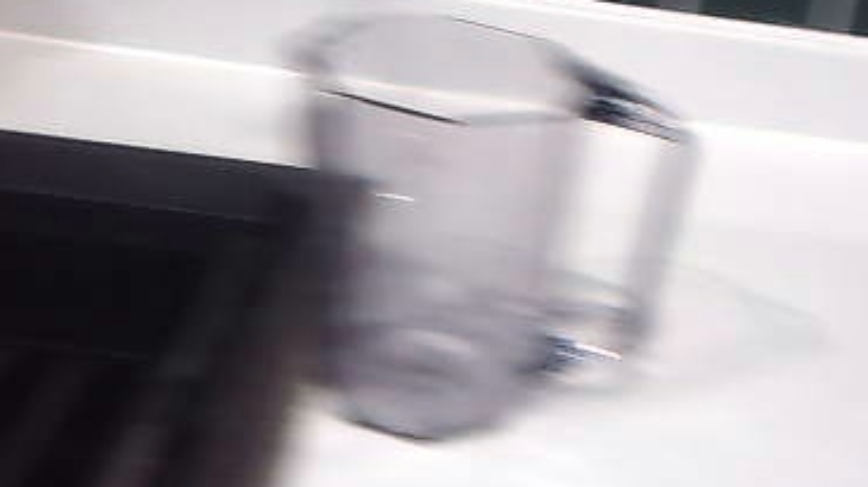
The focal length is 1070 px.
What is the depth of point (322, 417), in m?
0.30
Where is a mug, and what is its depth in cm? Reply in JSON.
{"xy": [476, 223], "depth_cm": 27.7}
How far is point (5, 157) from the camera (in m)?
0.40
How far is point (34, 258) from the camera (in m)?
0.40
